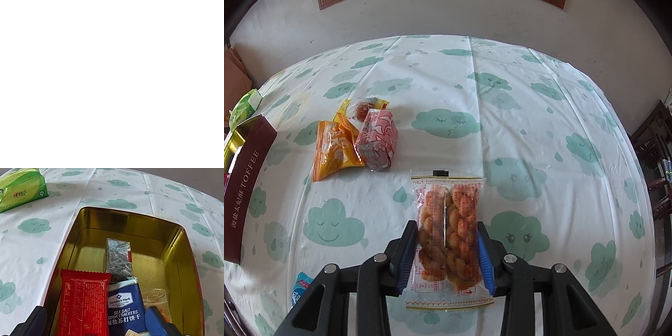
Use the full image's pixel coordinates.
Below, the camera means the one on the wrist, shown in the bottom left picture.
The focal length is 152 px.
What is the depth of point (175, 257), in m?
0.24
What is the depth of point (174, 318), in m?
0.18
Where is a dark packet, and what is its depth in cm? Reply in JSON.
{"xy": [118, 258], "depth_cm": 19.9}
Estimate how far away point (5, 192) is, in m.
0.27
